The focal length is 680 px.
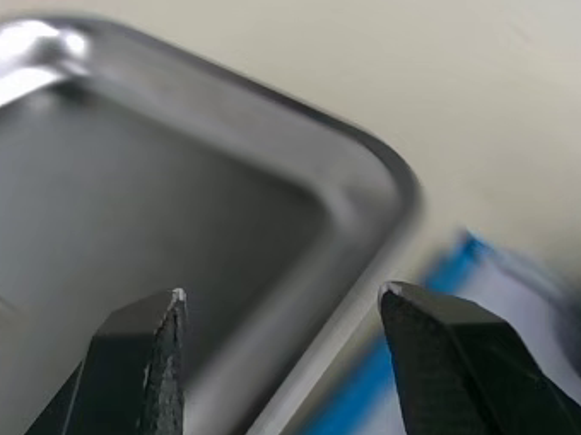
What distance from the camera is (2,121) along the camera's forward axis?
0.929ft

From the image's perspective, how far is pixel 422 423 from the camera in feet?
0.29

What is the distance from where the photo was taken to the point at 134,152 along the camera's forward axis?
0.912 feet

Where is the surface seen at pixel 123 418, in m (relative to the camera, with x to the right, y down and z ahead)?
(-0.016, 0.020, 0.064)

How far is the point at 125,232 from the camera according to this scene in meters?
0.24

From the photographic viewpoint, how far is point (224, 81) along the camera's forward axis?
29.9 cm

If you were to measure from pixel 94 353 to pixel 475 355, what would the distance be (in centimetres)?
4.2

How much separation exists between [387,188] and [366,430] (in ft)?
0.34

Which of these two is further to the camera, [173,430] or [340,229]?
[340,229]

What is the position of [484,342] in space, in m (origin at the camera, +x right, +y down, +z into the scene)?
(0.021, 0.014, 0.077)

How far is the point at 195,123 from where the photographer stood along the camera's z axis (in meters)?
0.30

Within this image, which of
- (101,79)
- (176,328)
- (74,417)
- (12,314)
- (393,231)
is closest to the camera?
(74,417)

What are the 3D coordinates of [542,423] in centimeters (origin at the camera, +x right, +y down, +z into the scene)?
(2.4, 2.0, 6.6)

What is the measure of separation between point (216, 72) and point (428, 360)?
0.24 metres

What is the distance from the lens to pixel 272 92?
29.4 centimetres

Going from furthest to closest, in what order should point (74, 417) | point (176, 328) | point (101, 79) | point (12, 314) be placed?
1. point (101, 79)
2. point (12, 314)
3. point (176, 328)
4. point (74, 417)

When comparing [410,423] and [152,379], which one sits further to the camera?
[410,423]

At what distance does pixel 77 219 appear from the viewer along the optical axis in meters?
0.24

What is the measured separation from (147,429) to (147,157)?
22.3cm

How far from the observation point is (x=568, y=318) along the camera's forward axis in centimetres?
23.7

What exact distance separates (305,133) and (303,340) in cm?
10.2

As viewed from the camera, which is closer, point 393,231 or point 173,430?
point 173,430

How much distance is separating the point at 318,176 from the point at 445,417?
20.2 cm
